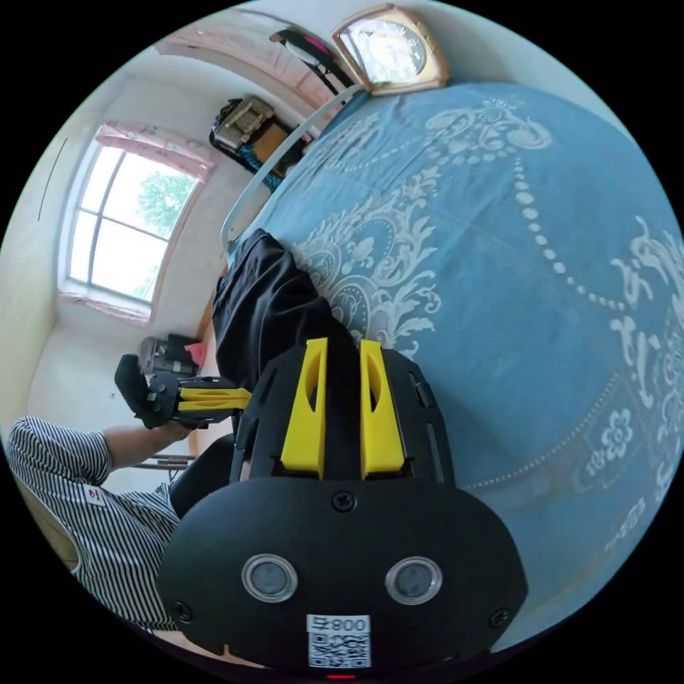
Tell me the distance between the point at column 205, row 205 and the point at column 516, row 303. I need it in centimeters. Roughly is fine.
about 402 cm
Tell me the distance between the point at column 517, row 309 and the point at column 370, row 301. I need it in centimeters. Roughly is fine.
about 19 cm
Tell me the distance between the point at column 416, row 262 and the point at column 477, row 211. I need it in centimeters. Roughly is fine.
about 11 cm
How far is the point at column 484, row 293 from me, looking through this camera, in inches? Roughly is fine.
about 7 in
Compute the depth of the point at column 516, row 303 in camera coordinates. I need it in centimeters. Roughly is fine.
about 16 cm
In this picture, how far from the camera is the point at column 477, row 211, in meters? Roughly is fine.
about 0.20 m
